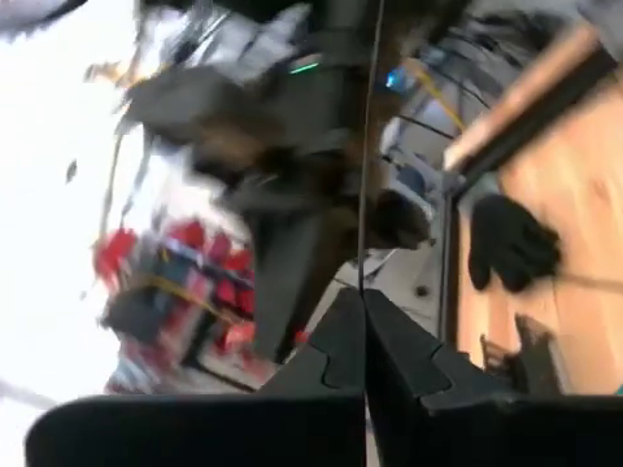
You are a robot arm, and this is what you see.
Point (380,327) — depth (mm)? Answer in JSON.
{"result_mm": 81}
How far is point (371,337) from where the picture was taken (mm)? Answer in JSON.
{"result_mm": 80}
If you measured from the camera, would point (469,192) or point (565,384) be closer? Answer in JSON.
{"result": "point (565,384)"}
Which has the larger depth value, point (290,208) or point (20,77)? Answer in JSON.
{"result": "point (20,77)"}
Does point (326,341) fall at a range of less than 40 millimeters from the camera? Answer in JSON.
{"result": false}
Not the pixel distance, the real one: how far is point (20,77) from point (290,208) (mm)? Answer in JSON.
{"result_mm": 3473}
